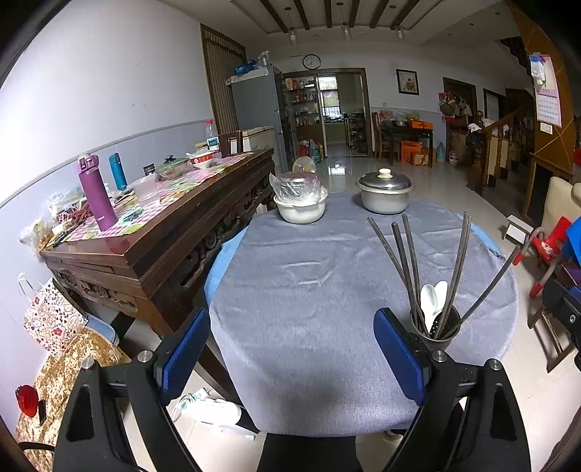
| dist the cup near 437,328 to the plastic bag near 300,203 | 0.52 m |
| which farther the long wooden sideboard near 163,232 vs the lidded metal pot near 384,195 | the lidded metal pot |
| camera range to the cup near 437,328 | 0.26 m |
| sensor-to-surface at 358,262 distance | 0.52 m |
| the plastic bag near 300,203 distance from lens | 0.67 m |
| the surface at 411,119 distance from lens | 3.25 m |
